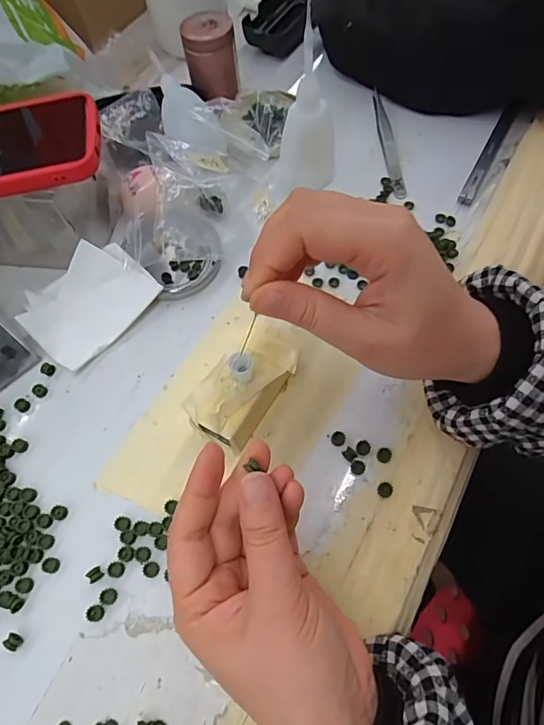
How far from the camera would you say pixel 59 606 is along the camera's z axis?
9.54 inches

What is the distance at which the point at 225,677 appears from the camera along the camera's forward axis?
0.175 meters

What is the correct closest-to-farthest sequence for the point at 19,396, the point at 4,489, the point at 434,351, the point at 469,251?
1. the point at 434,351
2. the point at 4,489
3. the point at 19,396
4. the point at 469,251

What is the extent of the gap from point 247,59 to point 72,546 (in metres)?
0.497

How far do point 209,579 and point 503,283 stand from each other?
217 millimetres

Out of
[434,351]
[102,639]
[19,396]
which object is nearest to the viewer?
[434,351]

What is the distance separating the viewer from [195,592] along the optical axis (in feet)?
0.625

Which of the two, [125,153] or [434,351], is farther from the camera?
[125,153]

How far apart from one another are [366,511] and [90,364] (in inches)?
8.39

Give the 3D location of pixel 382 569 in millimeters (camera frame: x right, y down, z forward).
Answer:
(62, 117, 239)

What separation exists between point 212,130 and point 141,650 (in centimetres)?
37.0

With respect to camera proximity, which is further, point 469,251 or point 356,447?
point 469,251

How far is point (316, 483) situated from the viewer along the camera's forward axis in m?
0.268

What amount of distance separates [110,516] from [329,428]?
0.479 ft

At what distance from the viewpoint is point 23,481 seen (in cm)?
27.9

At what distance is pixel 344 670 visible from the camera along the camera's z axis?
0.566 feet

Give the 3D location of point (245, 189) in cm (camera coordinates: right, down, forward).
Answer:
(-2.2, -14.3, 38.1)

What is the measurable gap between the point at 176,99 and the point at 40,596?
38.9 centimetres

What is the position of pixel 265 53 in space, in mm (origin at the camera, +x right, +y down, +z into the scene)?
(-6, -313, 477)

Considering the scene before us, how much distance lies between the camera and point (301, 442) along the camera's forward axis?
280mm

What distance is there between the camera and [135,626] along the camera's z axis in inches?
9.29

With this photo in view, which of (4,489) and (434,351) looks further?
(4,489)

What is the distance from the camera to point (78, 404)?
305 mm
